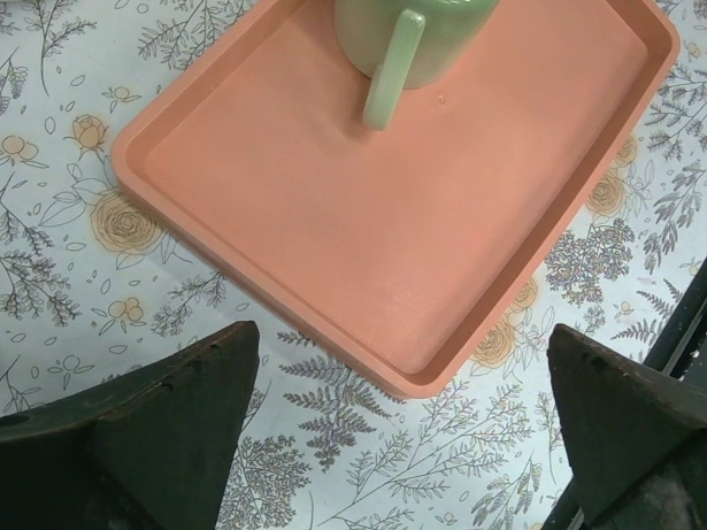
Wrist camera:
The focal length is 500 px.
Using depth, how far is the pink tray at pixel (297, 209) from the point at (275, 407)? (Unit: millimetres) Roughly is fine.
121 mm
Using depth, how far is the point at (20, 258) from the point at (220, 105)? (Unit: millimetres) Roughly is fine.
139 mm
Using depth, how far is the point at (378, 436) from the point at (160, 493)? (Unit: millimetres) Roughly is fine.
235 mm
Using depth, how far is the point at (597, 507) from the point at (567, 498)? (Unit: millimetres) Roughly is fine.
271 mm
